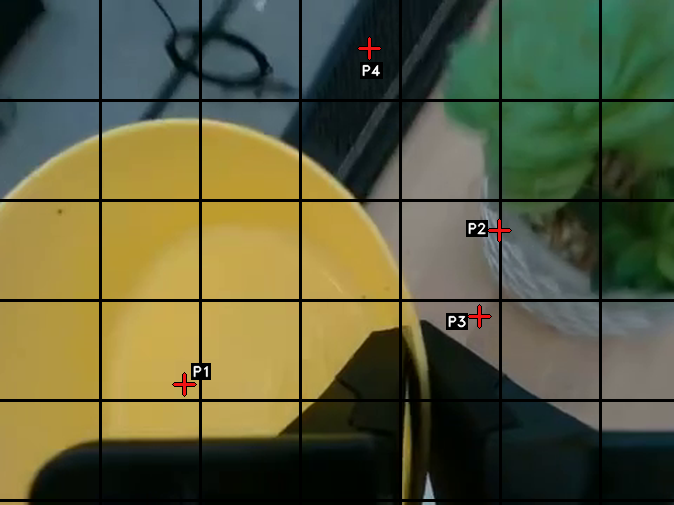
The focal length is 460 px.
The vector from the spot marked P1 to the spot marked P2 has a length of 0.143m.
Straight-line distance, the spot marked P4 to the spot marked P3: 0.228m.
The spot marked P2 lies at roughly 0.201m from the camera.
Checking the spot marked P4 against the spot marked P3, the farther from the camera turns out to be the spot marked P4.
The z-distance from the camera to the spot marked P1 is 0.136m.
